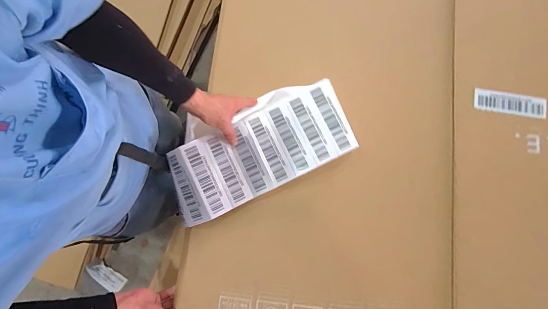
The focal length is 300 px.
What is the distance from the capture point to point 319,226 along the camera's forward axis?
62.5 cm

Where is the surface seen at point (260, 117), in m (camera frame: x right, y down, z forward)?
(-0.029, -0.076, 0.615)

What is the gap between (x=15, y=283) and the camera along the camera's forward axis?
25.7 cm

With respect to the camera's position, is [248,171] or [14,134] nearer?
[14,134]

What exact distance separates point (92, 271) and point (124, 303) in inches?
38.33

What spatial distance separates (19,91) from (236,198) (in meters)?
0.445

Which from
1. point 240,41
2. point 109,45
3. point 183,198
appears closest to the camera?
point 109,45

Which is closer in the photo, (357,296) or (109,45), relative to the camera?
(109,45)

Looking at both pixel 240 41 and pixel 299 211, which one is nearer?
pixel 299 211

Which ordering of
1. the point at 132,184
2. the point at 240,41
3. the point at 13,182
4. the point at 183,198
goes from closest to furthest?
the point at 13,182
the point at 132,184
the point at 183,198
the point at 240,41

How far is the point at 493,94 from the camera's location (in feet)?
2.285

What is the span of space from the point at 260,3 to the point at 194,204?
2.789ft

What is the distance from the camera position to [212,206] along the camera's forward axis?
587 millimetres

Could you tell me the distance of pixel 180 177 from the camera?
0.582 metres

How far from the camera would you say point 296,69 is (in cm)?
118.7

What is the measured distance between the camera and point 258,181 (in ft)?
2.016

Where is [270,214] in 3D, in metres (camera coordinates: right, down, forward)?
(-0.009, 0.124, 0.631)

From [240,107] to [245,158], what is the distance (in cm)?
10.3

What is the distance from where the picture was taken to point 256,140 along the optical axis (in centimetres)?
61.2

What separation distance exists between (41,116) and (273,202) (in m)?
0.474

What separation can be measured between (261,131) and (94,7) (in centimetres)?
38.3

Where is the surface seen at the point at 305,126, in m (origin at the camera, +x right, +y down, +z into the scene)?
(0.063, -0.059, 0.627)

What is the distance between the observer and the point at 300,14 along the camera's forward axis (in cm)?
107.2
